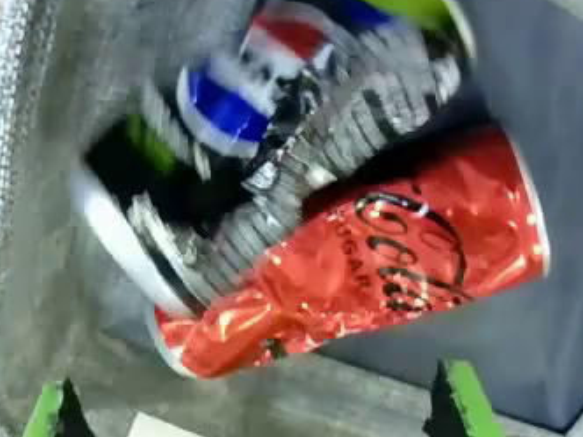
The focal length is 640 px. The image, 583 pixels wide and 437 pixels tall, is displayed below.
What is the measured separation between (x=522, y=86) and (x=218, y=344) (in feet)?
0.420

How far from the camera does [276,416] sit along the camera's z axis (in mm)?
244

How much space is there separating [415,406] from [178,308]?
119mm

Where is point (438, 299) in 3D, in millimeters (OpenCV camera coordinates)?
(45, 24, 189)

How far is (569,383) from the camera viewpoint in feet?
0.821

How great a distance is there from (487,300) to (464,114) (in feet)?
0.247

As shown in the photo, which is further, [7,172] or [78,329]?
[78,329]

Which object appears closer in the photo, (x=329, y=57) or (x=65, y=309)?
(x=329, y=57)

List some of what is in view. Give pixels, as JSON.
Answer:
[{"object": "basket", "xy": [30, 157]}]

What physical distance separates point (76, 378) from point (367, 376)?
117mm

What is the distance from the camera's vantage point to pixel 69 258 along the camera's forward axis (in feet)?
0.677

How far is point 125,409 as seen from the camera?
0.718ft

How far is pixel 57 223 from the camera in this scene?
185mm

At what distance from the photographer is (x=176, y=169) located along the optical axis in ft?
0.603

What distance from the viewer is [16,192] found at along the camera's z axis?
0.459 feet

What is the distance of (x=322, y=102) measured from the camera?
0.563 feet

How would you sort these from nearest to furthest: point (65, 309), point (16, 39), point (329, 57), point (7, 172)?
point (16, 39) → point (7, 172) → point (329, 57) → point (65, 309)

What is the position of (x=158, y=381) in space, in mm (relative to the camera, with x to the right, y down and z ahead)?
(-50, 62, 235)
